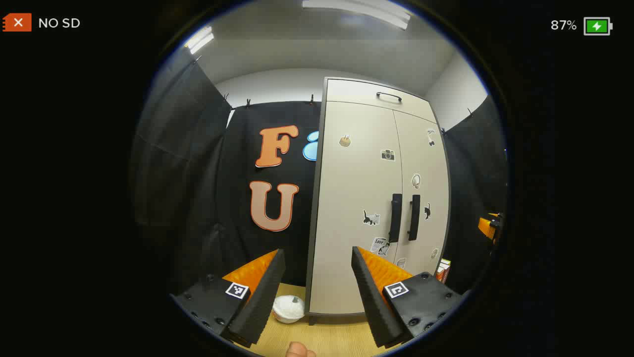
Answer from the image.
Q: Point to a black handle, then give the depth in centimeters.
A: [388, 96], 55.6 centimetres
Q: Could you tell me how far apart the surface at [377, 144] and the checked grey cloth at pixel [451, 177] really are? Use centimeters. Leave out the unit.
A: not in this picture
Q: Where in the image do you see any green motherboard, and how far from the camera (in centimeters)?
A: no green motherboard in this image
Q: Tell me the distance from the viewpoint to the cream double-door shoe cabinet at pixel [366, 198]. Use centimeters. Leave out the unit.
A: 48.7
